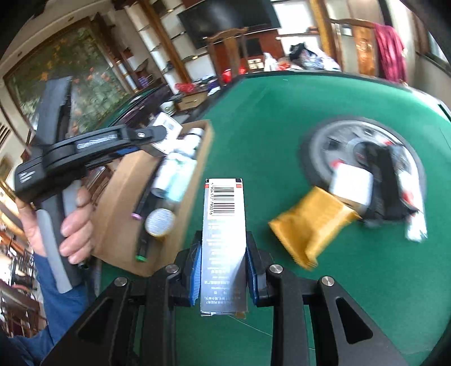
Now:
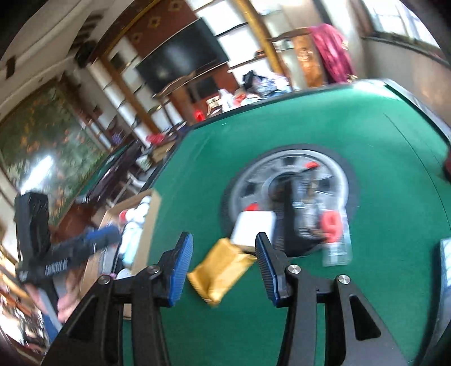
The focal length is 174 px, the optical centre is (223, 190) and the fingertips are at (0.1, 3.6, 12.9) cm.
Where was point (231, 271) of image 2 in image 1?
[332, 226]
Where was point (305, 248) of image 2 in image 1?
[401, 215]
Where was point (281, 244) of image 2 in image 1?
[381, 207]
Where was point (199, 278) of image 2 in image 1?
[286, 230]
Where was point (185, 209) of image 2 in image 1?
[248, 150]
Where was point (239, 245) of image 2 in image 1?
[339, 197]
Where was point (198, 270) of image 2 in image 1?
[285, 220]
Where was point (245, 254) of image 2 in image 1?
[349, 208]
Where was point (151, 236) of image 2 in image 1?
[202, 173]
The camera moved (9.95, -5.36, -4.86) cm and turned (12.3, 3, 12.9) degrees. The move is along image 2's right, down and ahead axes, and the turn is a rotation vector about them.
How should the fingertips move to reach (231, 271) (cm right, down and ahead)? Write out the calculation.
Same point in image 1: (332, 226)
Lens distortion: too large to triangulate
Depth by eye ≈ 18.9 cm
Right of the camera ≈ 1.0 cm
Down from the camera ≈ 9.5 cm
Offset = (right, down, depth) − fingertips = (1.0, 9.5, 18.9) − (0.1, 3.6, 12.9) = (0.9, 5.9, 6.0) cm
Would closing now pinch that exact spot? no
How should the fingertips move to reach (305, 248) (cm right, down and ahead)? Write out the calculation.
Same point in image 1: (401, 215)
Lens distortion: too large to triangulate
Depth by eye ≈ 16.3 cm
Right of the camera ≈ 8.7 cm
Down from the camera ≈ 6.1 cm
Offset = (right, down, depth) − fingertips = (8.7, 6.1, 16.3) − (0.1, 3.6, 12.9) = (8.6, 2.5, 3.4) cm
Would closing now pinch that exact spot? no
